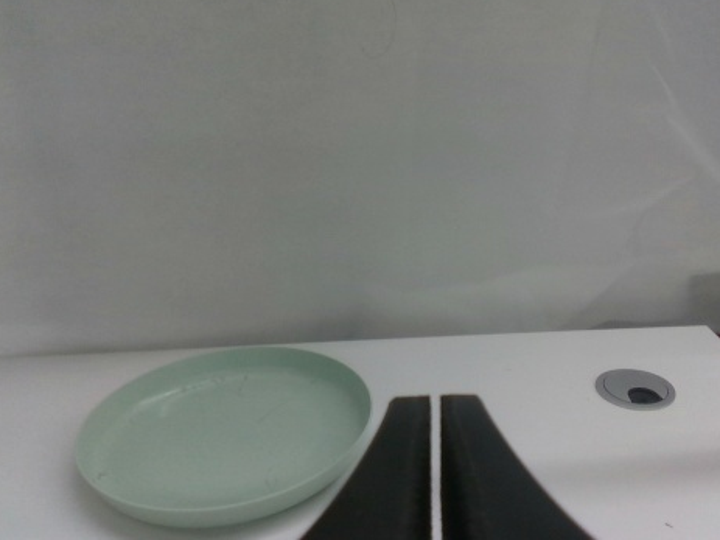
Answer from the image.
How distant is the round grommet located at (632, 389) from the gripper fingertips? Tell me briefly. -> Straight-line range from the fingertips to the round grommet located at (632, 389): 0.435 m.
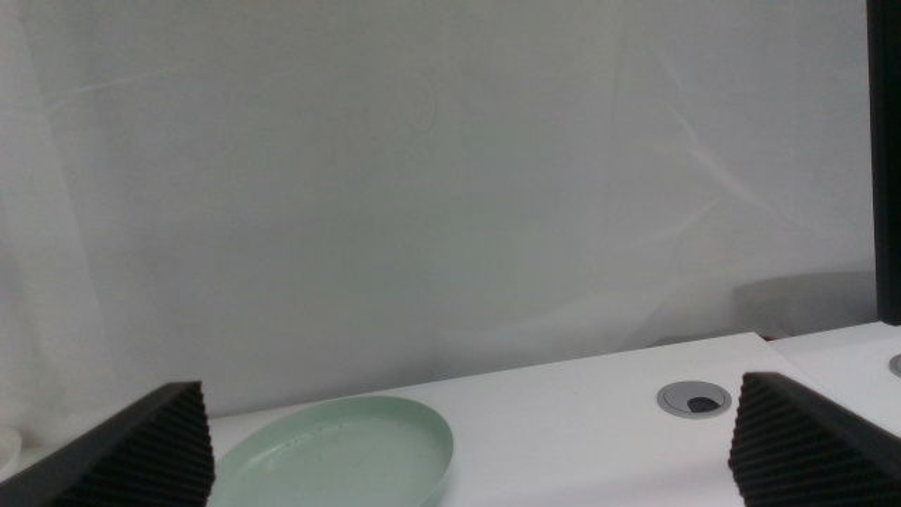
How distant is the round grommet located at (693, 399) from the gripper fingertips? Tell me briefly. -> Straight-line range from the fingertips to the round grommet located at (693, 399): 0.447 m.
